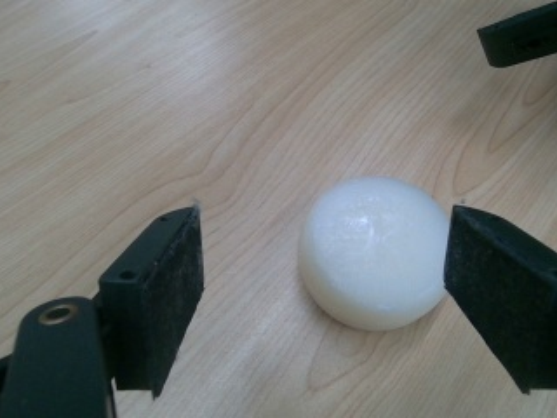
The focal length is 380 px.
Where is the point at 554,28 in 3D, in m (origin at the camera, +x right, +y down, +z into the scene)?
(0.136, -0.089, 0.182)

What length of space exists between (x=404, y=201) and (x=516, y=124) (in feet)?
0.396

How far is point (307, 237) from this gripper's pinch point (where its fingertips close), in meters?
0.045

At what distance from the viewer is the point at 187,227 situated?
90 mm

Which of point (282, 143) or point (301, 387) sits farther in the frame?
point (282, 143)

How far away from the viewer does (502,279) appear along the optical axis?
0.251 ft

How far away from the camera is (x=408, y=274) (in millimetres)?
144

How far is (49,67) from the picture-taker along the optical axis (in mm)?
268

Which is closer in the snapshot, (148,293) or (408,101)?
(148,293)

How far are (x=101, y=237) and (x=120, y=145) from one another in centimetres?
6.2

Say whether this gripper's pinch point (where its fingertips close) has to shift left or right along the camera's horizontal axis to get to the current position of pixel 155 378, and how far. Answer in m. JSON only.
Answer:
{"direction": "left", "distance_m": 0.035}

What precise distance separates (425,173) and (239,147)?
0.108 meters

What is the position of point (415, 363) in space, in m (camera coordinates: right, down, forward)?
(0.059, 0.066, 0.160)

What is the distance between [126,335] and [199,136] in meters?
0.175

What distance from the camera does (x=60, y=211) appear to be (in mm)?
207

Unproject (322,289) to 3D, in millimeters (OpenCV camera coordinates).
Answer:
(18, 32, 150)

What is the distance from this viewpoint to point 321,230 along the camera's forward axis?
0.510 ft

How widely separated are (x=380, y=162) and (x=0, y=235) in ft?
0.685

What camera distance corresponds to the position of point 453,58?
25.7cm

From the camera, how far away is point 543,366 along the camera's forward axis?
6.7 cm

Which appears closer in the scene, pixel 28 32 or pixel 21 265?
pixel 21 265

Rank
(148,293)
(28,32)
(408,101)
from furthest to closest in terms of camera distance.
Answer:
(28,32) → (408,101) → (148,293)

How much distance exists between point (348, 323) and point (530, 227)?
0.113 m

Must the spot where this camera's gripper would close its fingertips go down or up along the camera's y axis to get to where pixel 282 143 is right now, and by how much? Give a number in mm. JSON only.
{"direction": "up", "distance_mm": 46}

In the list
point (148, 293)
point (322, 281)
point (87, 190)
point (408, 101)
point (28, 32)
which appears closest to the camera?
point (148, 293)

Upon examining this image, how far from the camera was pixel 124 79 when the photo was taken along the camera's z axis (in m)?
0.258

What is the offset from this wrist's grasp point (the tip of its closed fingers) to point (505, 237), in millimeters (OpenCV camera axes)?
(37, -1, -34)
